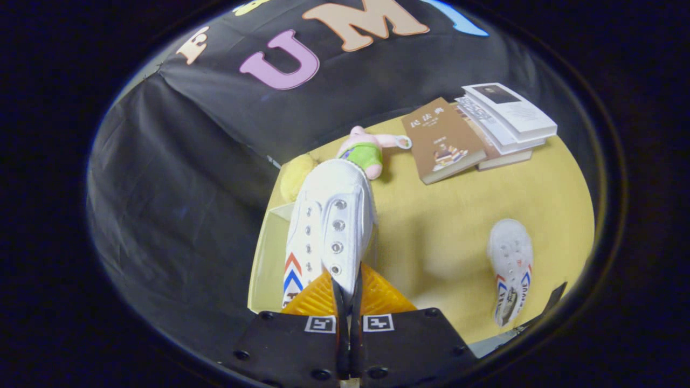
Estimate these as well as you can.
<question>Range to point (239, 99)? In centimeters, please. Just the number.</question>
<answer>55.8</answer>
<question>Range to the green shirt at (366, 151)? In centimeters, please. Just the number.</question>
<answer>40.9</answer>
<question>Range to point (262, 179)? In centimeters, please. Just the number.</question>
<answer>89.1</answer>
